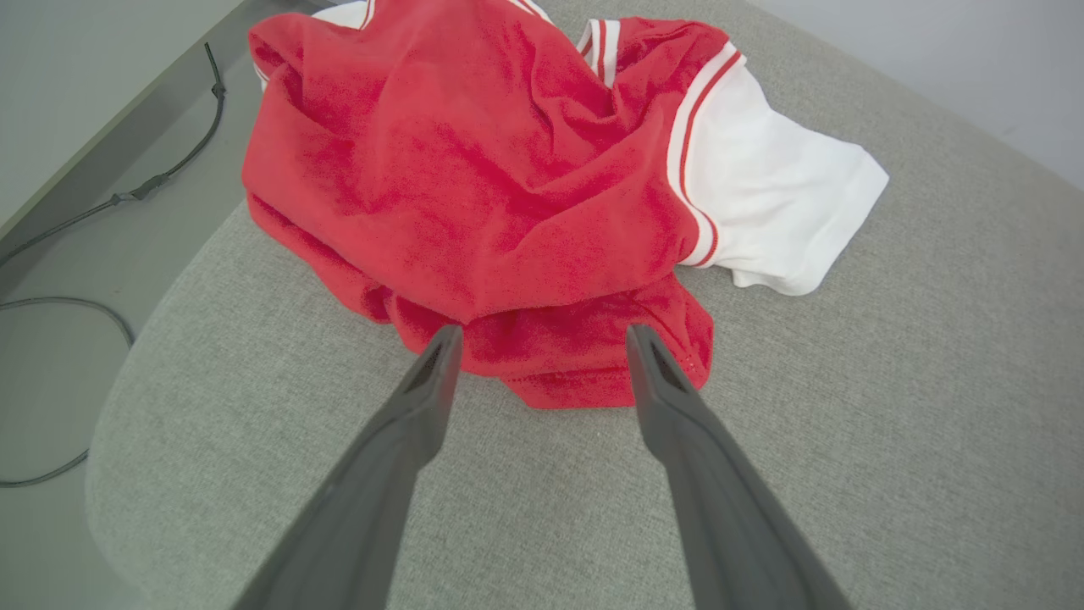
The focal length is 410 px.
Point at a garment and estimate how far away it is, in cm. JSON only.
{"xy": [494, 166], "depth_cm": 16.4}
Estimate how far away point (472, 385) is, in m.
0.17
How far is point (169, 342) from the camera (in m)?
0.18
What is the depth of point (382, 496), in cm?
6.5
